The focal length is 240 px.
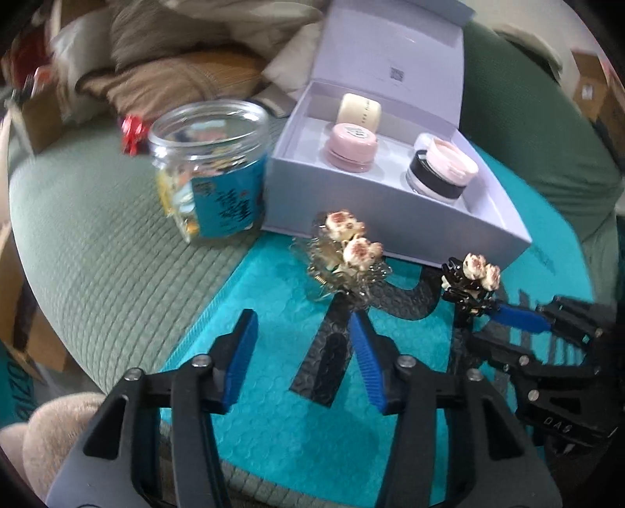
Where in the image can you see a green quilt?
[97,254]

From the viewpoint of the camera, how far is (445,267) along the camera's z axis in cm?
15.0

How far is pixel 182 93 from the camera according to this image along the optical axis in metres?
0.212

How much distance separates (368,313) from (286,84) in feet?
0.954

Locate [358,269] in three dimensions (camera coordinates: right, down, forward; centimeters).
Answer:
(2.7, 0.9, 11.9)

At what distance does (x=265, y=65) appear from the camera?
0.289 metres

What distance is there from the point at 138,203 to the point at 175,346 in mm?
127

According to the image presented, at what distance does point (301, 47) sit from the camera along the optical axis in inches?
9.42

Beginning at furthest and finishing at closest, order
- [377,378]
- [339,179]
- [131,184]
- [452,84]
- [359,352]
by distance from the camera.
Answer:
[452,84], [131,184], [339,179], [359,352], [377,378]

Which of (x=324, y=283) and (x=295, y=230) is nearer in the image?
(x=324, y=283)

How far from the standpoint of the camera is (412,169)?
21.6 centimetres

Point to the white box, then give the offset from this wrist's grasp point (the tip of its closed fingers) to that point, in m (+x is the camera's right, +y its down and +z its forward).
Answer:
(351,203), offset (0.027, -0.062, 0.005)

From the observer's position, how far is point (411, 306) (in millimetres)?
149

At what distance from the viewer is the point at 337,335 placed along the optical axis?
5.10 inches

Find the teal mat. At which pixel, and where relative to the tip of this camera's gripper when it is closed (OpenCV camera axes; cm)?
(273,410), offset (-1.5, 4.4, -3.1)

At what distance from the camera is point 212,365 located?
2.67 inches

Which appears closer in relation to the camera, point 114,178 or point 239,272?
point 239,272

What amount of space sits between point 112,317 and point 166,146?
10.8cm

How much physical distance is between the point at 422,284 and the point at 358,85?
0.250 meters

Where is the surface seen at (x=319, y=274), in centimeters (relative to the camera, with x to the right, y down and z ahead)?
(0.8, 1.2, 12.4)
